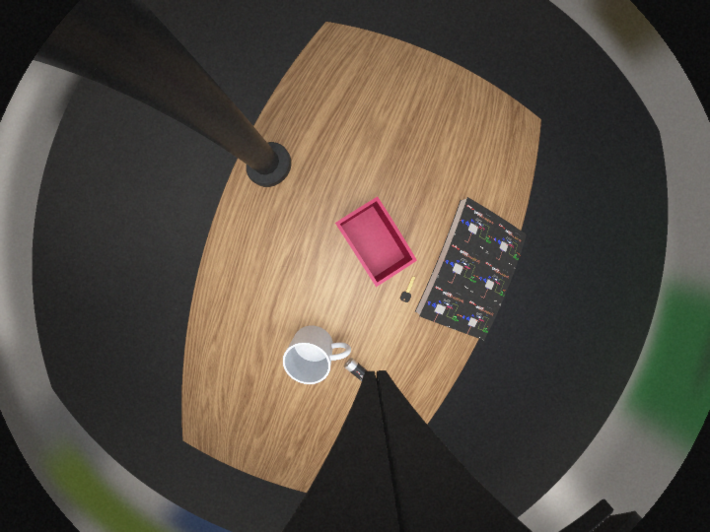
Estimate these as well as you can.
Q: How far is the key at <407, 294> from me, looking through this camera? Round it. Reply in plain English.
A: From where the picture was taken, the key at <407, 294> is about 45 centimetres away.
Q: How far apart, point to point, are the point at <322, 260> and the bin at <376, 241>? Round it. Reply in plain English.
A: The point at <322, 260> and the bin at <376, 241> are 11 centimetres apart.
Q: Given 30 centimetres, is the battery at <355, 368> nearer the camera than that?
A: No.
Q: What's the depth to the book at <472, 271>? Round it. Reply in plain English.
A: The book at <472, 271> lies at roughly 42 centimetres from the camera.
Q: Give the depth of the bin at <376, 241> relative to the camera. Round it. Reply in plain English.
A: Relative to the camera, the bin at <376, 241> sits at a depth of 44 centimetres.
